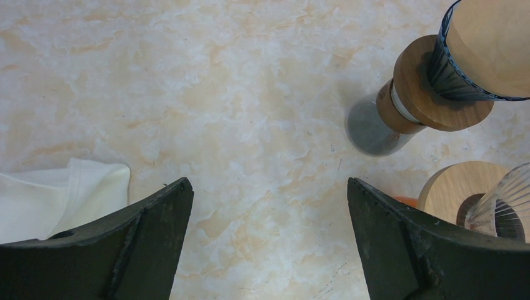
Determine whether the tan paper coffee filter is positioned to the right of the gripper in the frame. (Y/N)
Y
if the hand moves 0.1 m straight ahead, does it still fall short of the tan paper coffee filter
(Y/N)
N
